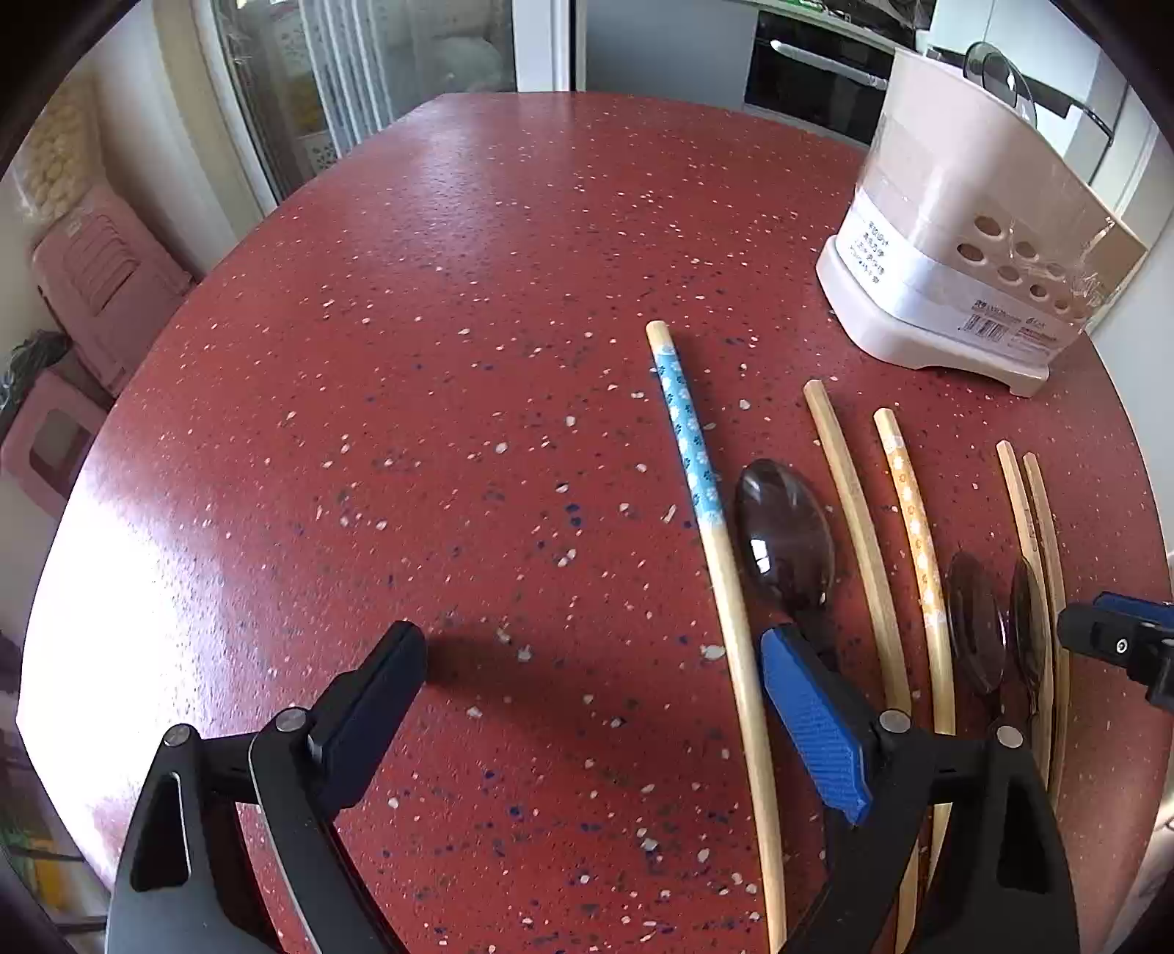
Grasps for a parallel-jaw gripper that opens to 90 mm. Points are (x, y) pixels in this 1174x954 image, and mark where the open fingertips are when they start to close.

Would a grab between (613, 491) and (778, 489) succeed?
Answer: Yes

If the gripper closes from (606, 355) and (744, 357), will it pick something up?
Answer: No

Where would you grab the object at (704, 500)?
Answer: [[655, 542], [759, 520]]

